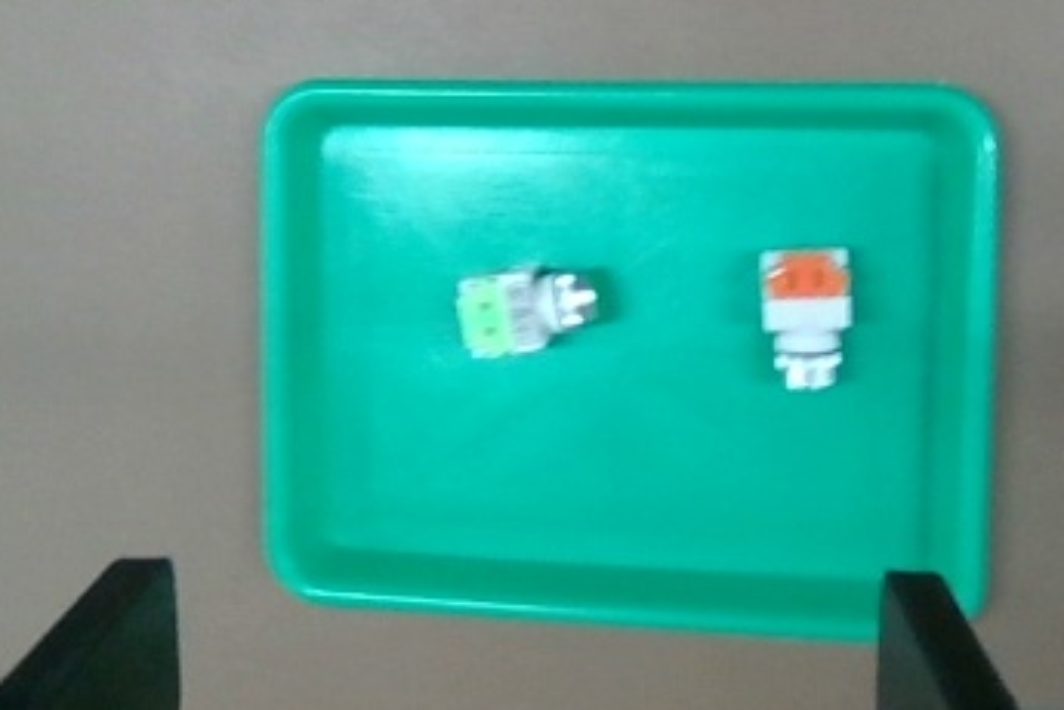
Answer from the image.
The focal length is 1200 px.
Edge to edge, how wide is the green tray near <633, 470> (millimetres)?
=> 337
